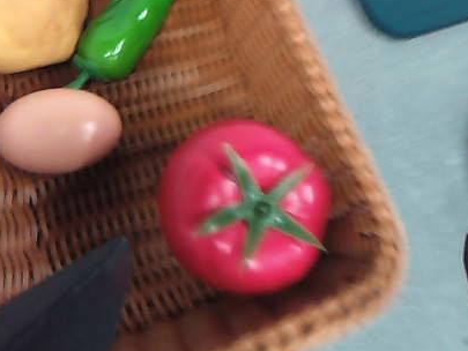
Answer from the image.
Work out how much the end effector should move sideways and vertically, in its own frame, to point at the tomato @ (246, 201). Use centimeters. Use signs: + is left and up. 2.4, -4.0
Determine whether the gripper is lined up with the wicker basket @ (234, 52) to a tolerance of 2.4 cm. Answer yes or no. no
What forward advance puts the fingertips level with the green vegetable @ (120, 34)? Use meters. 0.185
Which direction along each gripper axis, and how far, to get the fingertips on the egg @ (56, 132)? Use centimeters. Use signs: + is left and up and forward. 12.0, -2.4, 13.4
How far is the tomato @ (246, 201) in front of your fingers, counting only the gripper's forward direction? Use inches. 3.7
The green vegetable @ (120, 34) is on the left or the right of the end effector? left
